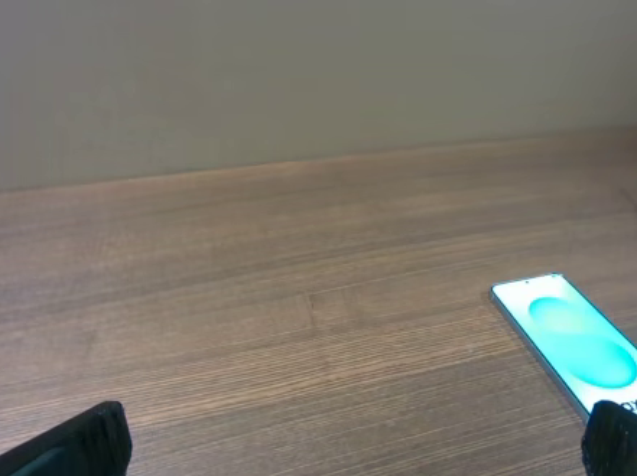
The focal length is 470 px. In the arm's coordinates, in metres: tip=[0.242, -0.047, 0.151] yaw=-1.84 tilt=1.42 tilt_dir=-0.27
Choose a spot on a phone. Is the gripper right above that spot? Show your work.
Phone: at (595, 362)
Spot straight below the gripper: below the image
Error right in the image ≈ 0.163 m
Error up in the image ≈ 0.164 m
Image right, in the arm's axes = (cos(yaw), sin(yaw)) = (cos(-1.84), sin(-1.84)) = (-0.266, -0.964)
Image up, in the arm's axes = (-sin(yaw), cos(yaw)) = (0.964, -0.266)
Move = error right · image right + error up · image up = 0.163 · (-0.266, -0.964) + 0.164 · (0.964, -0.266) = (0.115, -0.201) m
New position = tip + move = (0.242, -0.047) + (0.115, -0.201) = (0.357, -0.248) m
Distance to move = √(0.115² + (-0.201)²) = 0.232 m
Lined up (within 0.02 m)? 0.232 ≥ 0.02, so no
